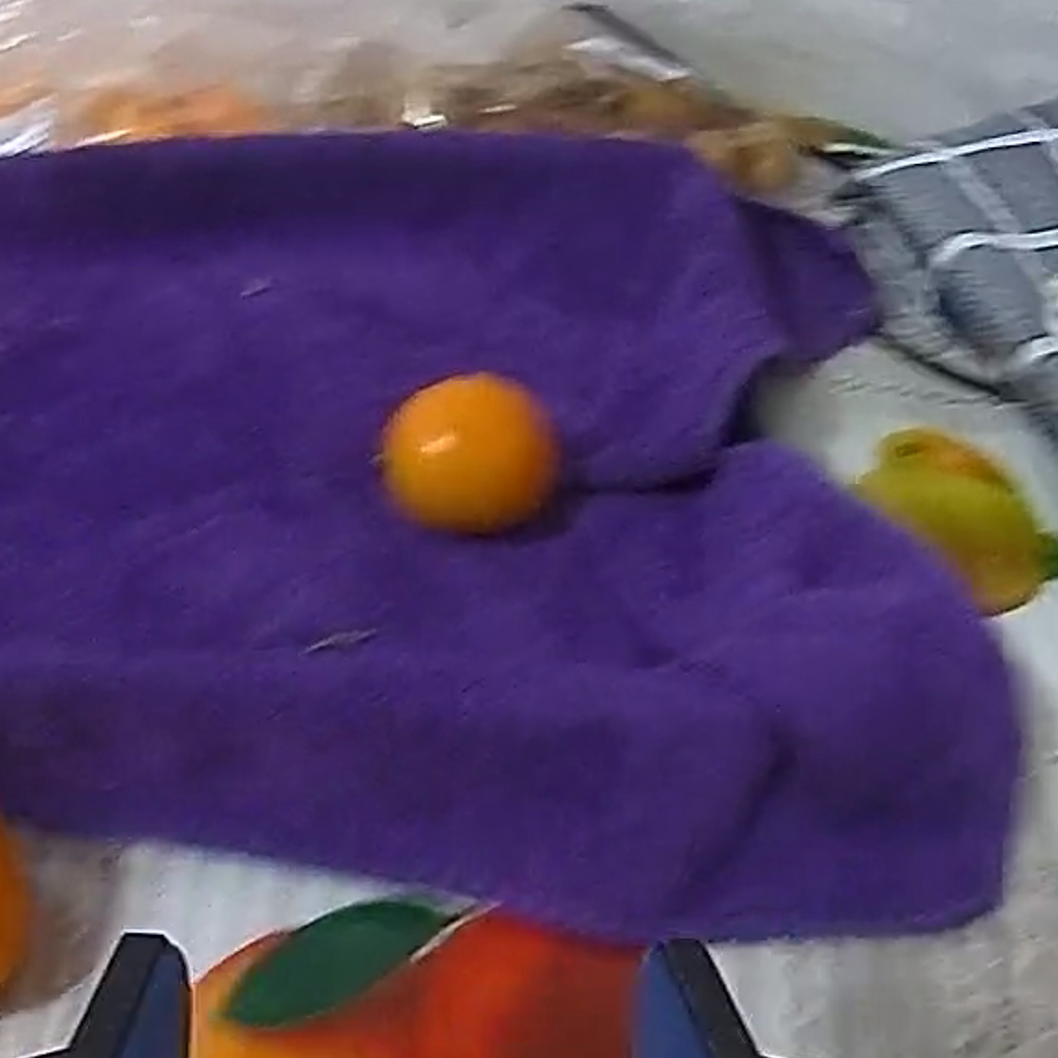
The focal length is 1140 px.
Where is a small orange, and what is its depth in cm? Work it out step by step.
Pixel: (471, 449)
Endpoints: (379, 454), (558, 454)
Span in pixels = 558 − 379 = 179 px
True span ≈ 3.7 cm
Distance from the camera = focal length × true span / span in pixels = 1140 × 3.7 / 179 = 23.6 cm
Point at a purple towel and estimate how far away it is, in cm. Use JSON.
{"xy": [92, 565], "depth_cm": 24.3}
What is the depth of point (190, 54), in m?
0.344
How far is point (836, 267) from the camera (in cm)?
29.4
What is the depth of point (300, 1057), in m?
0.175
